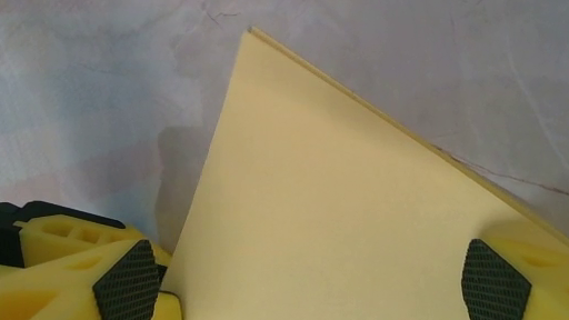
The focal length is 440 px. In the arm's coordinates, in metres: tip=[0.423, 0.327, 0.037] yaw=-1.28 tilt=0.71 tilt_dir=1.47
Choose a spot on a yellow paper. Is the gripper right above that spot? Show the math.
Yellow paper: pixel (329, 229)
Going straight down, the gripper lands at: (364, 222)
Offset right in the image ≈ -0.011 m
Offset up in the image ≈ -0.006 m
Image right, in the arm's axes = (cos(yaw), sin(yaw)) = (cos(-1.28), sin(-1.28)) = (0.287, -0.958)
Image up, in the arm's axes = (-sin(yaw), cos(yaw)) = (0.958, 0.287)
Move = offset right × image right + offset up × image up = -0.011 × (0.287, -0.958) + (-0.006) × (0.958, 0.287) = (-0.009, 0.009) m
New position = tip + move = (0.423, 0.327) + (-0.009, 0.009) = (0.414, 0.336) m
Length of the move = √((-0.009)² + 0.009²) = 0.013 m
Lined up (within 0.02 m)? 0.013 < 0.02, so yes
